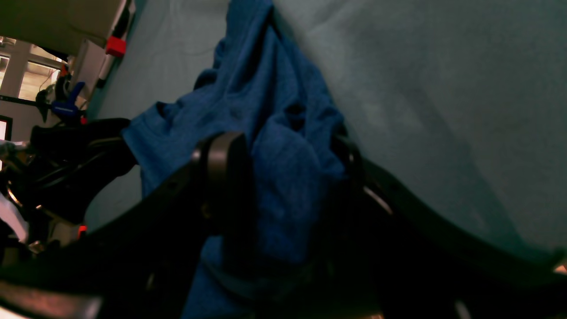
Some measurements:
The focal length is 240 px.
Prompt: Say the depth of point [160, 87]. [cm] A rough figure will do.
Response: 35 centimeters.

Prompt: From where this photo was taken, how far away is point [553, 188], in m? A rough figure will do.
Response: 0.09 meters.

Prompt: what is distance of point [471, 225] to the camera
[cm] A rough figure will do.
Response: 10 centimeters.

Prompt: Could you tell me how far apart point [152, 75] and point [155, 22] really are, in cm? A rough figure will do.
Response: 10 centimeters.

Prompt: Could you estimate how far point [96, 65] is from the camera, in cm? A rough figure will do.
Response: 66 centimeters.

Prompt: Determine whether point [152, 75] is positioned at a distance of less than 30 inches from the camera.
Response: Yes.

